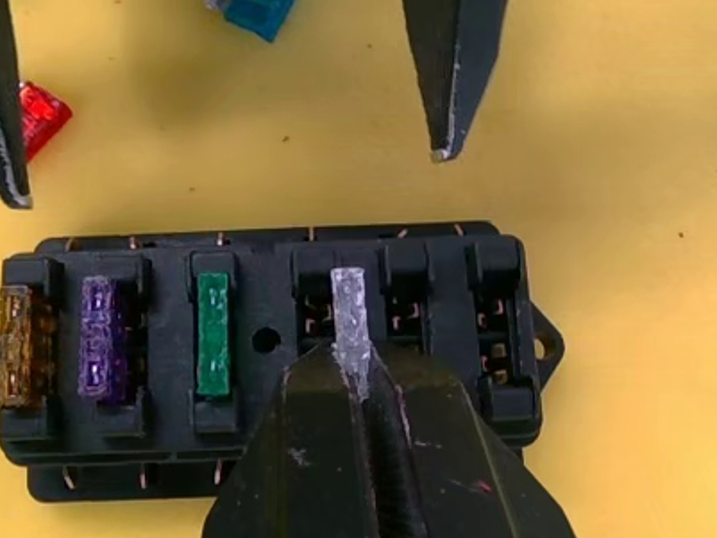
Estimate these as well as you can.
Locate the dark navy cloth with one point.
I don't see a dark navy cloth.
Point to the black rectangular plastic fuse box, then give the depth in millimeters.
(258, 353), 117 mm
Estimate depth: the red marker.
There isn't a red marker in this view.
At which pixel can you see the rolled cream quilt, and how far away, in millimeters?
I can't spot any rolled cream quilt.
